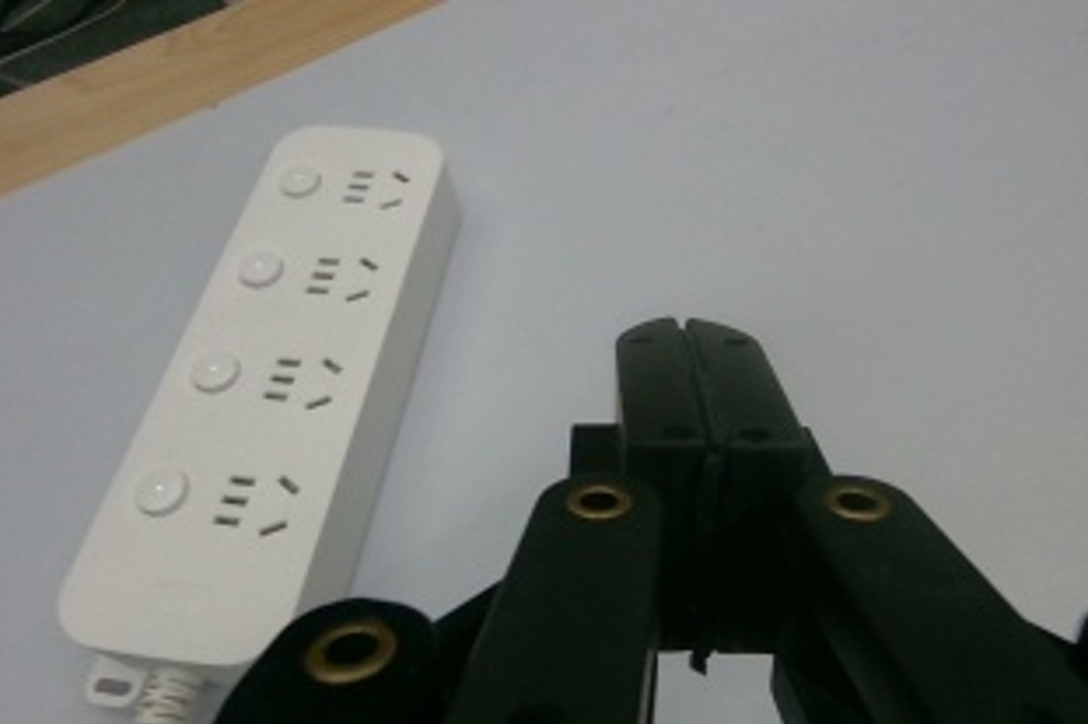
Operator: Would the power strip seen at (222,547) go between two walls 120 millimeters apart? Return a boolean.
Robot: True
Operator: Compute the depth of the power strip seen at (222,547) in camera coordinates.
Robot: 21.6 centimeters
